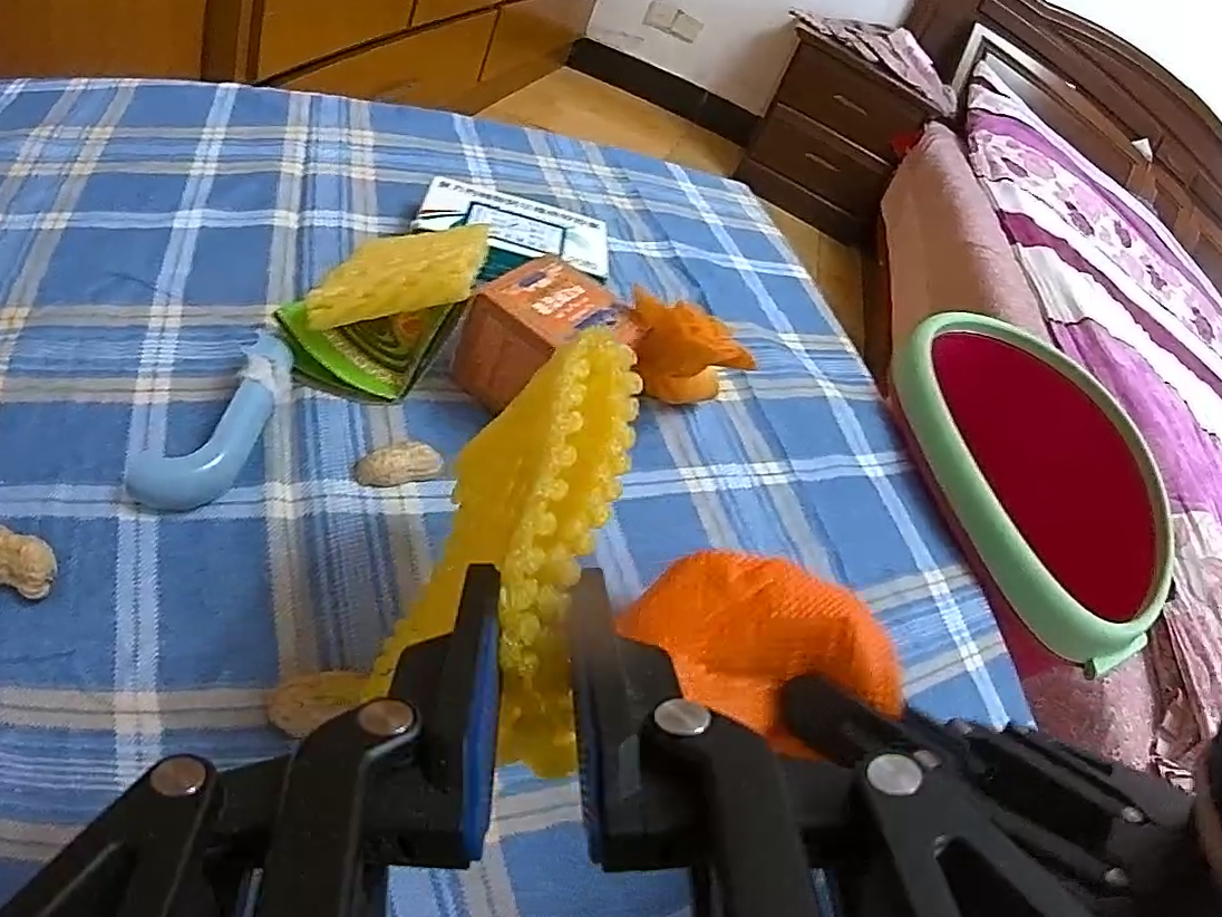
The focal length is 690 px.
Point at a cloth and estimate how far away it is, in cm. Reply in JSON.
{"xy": [47, 293], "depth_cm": 21.9}
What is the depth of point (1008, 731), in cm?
15.6
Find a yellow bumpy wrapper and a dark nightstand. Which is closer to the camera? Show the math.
Yellow bumpy wrapper: at (430, 268), depth ≈ 22.1 cm
Dark nightstand: at (821, 157), depth ≈ 170.7 cm
Comparison: 22.1 < 170.7
Closer to the camera: yellow bumpy wrapper
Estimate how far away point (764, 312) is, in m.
0.363
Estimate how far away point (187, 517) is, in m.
0.186
